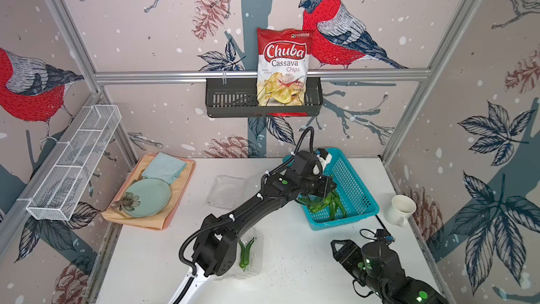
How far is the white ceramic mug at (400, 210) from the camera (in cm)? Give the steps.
Real span ≈ 11.1 cm
Edges: (394, 223), (407, 196)
Apparent span = √((407 - 394)² + (223 - 196)²) = 30 px
Focal length ≈ 260 px
Distance from the camera = focal length × real span / apparent span = 260 × 11.1 / 30 = 96.2 cm
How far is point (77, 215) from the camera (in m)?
0.878
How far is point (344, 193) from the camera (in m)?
1.086
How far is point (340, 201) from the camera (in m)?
1.062
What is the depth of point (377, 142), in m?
1.210
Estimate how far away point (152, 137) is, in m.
1.176
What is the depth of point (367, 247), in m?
0.593
